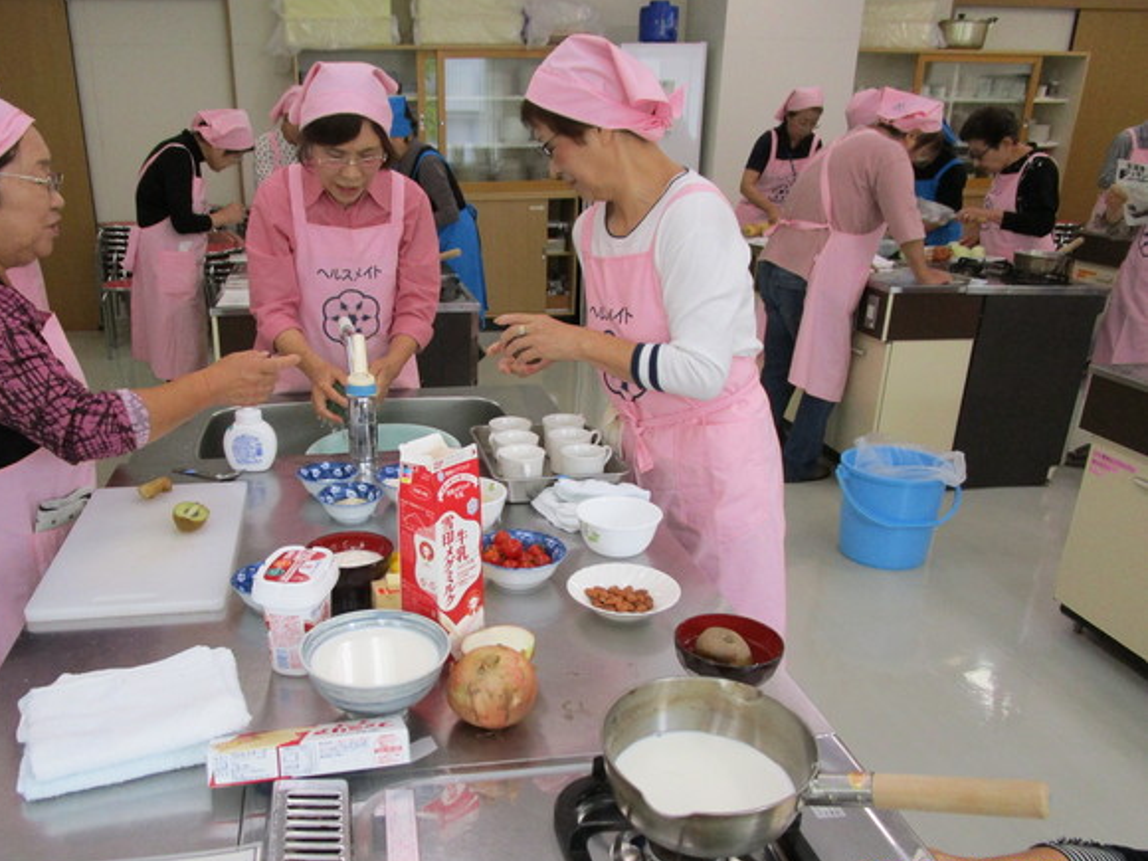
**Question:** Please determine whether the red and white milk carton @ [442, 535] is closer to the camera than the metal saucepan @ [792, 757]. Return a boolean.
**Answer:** False

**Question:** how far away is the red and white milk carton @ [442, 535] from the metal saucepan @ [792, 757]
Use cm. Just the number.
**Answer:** 41.7

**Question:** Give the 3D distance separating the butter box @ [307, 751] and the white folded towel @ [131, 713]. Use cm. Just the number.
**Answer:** 18.9

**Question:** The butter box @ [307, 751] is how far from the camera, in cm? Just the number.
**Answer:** 115.3

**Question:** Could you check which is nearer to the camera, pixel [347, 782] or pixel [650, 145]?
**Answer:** pixel [347, 782]

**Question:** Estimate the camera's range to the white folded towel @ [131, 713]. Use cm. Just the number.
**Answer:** 121.2

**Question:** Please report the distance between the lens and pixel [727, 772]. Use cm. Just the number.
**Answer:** 109.2

